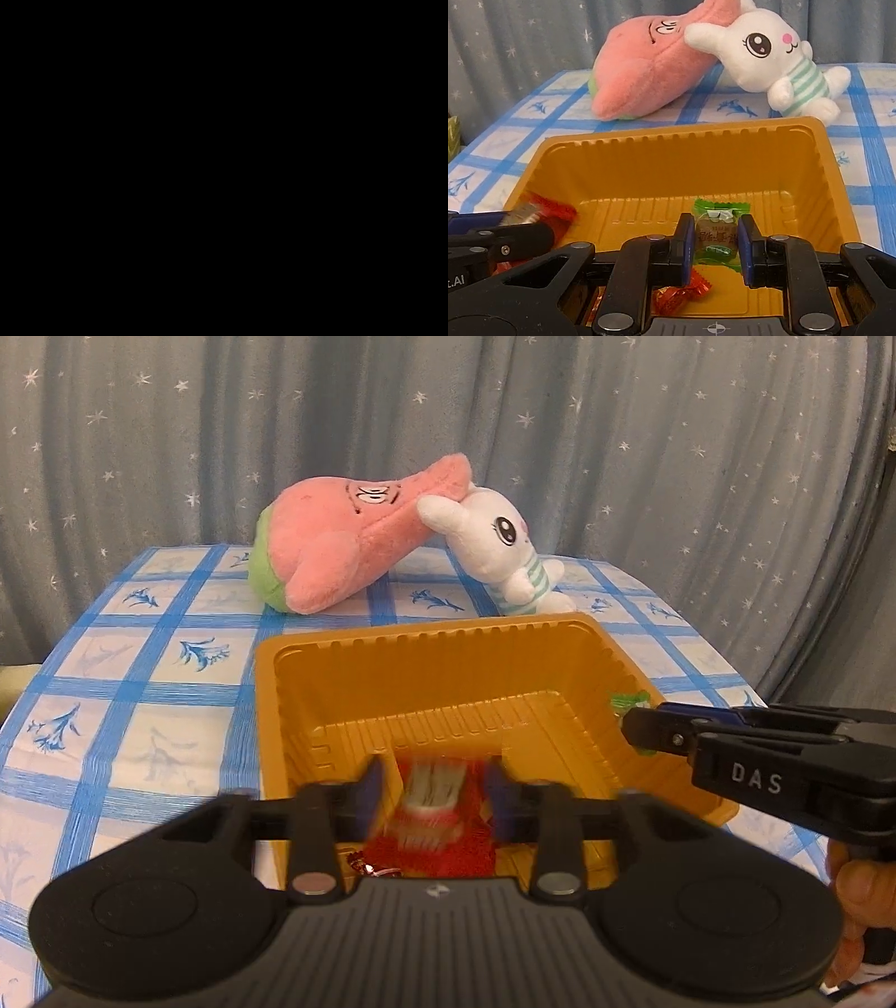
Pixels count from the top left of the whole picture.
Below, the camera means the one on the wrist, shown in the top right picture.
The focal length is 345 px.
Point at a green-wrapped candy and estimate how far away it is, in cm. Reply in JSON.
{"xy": [719, 232], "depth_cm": 13.1}
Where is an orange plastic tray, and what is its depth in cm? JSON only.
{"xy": [680, 153], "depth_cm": 30.9}
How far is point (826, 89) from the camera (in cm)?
38.5
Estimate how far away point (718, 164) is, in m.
0.310
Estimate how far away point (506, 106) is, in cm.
82.8
